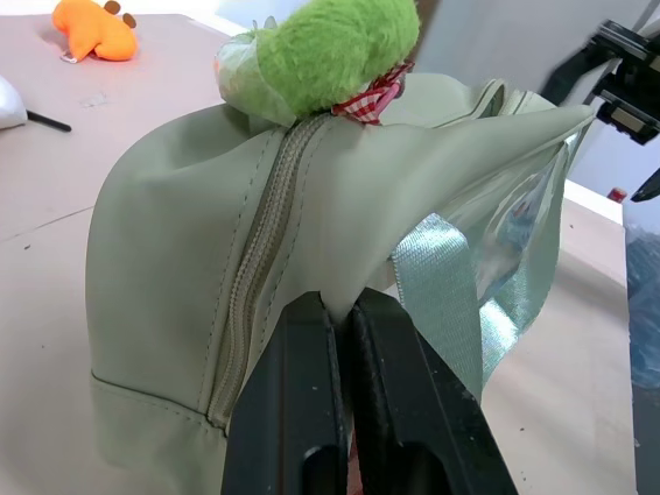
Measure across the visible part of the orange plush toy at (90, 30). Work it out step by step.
Physical size ≈ 7.7 cm
Endpoints: (60, 31), (131, 29)
Size in the image = √((131 - 60)² + (31 - 29)²) = 71 px
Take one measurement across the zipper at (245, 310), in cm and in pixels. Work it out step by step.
Physical size ≈ 8.4 cm
Endpoints: (210, 417), (309, 118)
Size in the image = √((309 - 210)² + (417 - 118)²) = 315 px
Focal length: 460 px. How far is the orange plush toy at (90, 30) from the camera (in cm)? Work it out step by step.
Distance = focal length × physical size / size in the image = 460 × 7.7 / 71 = 49.9 cm
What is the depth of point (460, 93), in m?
0.19
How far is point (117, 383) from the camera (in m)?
0.14
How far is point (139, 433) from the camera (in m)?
0.15
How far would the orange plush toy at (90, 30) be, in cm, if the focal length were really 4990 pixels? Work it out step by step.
Distance = focal length × physical size / size in the image = 4990 × 7.7 / 71 = 541.2 cm
